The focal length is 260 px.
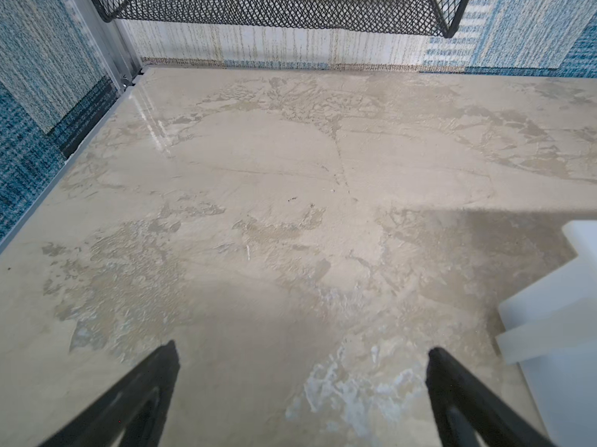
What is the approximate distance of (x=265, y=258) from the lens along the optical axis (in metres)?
0.19

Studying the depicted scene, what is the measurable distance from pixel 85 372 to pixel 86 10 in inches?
15.66

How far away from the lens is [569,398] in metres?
0.12

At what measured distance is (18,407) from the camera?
5.84 inches

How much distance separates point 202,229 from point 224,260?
0.03 m

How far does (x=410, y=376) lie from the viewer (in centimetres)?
15.0

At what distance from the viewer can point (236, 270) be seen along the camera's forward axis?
0.621 feet

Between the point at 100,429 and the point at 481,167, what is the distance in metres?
0.30

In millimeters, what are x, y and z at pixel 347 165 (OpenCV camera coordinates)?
(46, -52, 245)

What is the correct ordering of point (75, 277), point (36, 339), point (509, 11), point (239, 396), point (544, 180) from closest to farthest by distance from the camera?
point (239, 396) → point (36, 339) → point (75, 277) → point (544, 180) → point (509, 11)

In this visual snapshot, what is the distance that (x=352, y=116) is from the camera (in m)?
0.29

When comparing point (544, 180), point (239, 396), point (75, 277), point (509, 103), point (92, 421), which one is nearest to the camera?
point (92, 421)

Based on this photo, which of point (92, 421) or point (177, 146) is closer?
point (92, 421)

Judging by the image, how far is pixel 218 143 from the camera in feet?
0.88

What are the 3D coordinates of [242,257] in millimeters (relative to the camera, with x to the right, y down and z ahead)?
(-41, 23, 194)

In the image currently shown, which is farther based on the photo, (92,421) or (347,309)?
(347,309)

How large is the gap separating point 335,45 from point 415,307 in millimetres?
346

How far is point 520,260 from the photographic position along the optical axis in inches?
7.34

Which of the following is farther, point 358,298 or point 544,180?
point 544,180

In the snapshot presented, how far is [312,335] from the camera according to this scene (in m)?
0.16

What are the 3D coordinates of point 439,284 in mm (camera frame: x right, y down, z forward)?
(97, 39, 179)

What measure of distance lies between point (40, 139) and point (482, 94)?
19.55 inches
